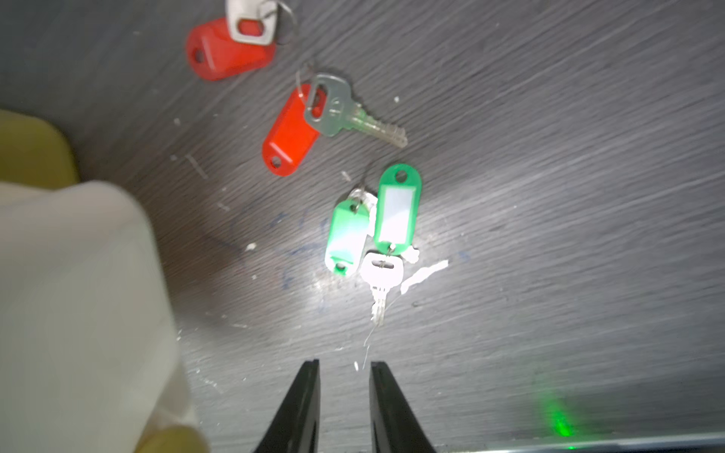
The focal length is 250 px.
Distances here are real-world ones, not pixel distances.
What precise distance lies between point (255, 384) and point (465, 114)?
10.16 inches

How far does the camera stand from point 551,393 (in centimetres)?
16.7

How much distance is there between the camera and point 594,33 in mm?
96

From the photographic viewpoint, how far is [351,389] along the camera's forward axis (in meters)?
0.207

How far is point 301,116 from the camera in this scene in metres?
0.128

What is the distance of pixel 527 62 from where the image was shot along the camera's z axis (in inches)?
4.08

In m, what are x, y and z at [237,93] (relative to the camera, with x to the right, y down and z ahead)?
(-0.059, -0.065, 0.133)

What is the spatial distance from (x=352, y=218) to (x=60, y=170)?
0.645ft

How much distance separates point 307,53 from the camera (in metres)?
0.119

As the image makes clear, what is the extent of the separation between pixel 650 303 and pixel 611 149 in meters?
0.082

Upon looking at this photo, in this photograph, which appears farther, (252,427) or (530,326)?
(252,427)

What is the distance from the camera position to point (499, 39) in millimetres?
103

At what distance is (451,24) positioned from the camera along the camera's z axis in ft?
0.340

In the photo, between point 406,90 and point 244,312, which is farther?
point 244,312

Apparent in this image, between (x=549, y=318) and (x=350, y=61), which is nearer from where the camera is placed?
(x=350, y=61)

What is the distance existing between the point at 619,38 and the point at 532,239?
81 mm

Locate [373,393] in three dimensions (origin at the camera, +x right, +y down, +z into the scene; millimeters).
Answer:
(7, 51, 83)
